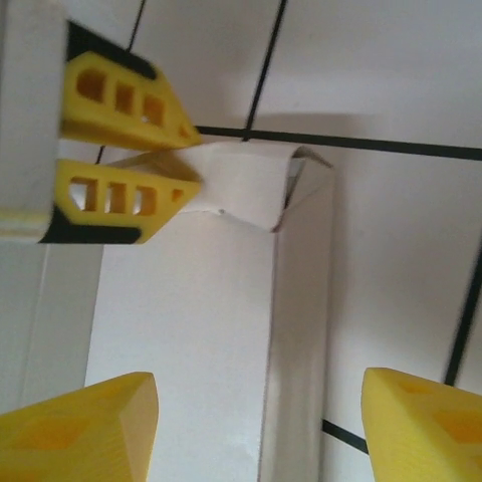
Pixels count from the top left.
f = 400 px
Camera-to-white thin-cardboard paper box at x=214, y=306 range? No need to be exact.
Answer:
Roughly 17 centimeters.
Which way to the white thin-cardboard paper box from the tool tip, left or right?
Answer:
Left.
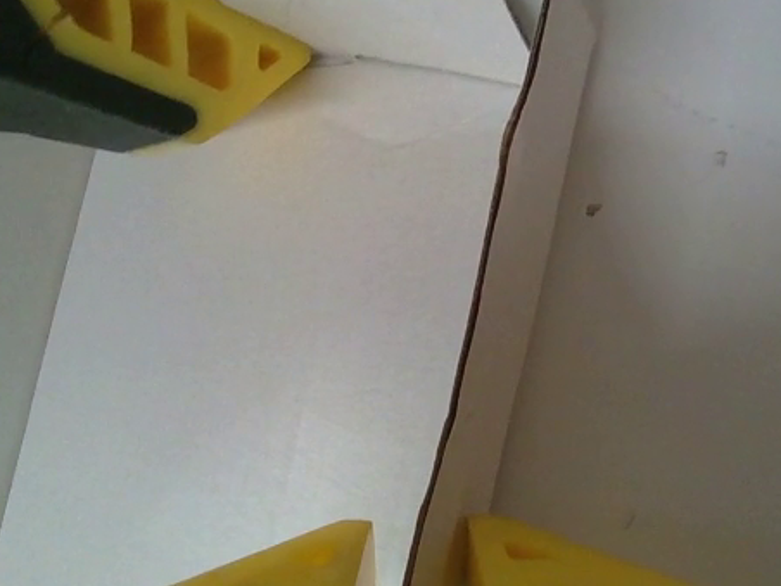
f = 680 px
Camera-to-white thin-cardboard paper box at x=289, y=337 range? No need to be exact.
Answer:
Roughly 13 centimeters.
Which way to the white thin-cardboard paper box from the tool tip, left or right?
Answer:
Left.
